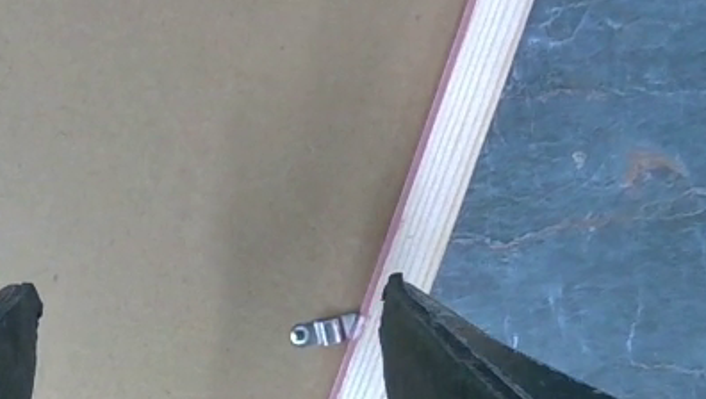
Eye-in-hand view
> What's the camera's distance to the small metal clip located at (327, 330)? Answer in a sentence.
Looking through the camera, the small metal clip located at (327, 330) is about 24.8 cm away.
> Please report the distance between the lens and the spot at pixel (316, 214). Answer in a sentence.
The z-distance from the camera to the spot at pixel (316, 214) is 24.5 cm.
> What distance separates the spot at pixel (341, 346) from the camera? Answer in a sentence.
In camera coordinates, the spot at pixel (341, 346) has a depth of 24.9 cm.
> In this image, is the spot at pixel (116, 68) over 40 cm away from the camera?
No.
